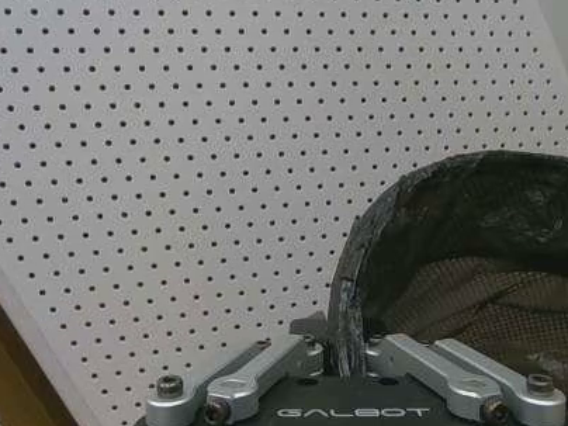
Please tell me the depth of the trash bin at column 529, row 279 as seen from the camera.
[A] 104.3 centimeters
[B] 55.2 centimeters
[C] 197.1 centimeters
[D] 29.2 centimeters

D

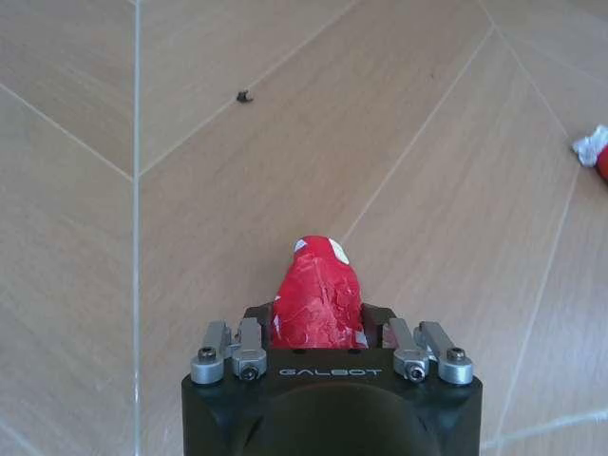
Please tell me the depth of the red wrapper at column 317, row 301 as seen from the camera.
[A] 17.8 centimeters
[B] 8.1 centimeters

A

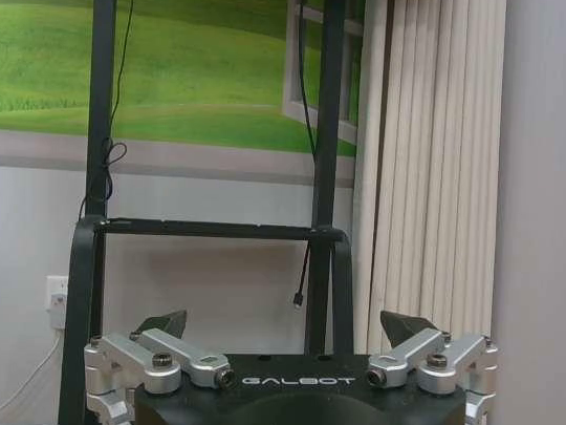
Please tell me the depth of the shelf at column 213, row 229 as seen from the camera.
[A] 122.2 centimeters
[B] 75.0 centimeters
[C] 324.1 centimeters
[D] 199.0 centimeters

B

